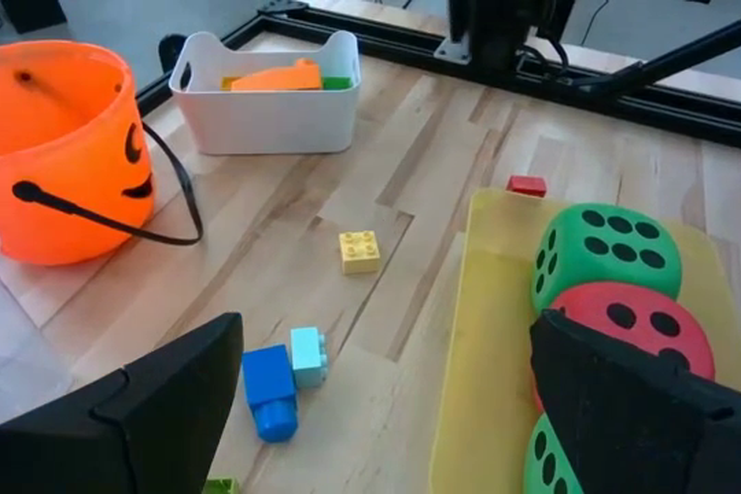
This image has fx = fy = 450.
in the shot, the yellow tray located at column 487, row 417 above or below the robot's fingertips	below
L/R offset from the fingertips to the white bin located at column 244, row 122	left: 0.116 meters
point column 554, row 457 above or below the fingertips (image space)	below
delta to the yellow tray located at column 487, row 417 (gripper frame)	right: 0.091 meters, down: 0.163 meters, forward: 0.159 meters
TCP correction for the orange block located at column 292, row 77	left: 0.067 meters, up: 0.068 meters
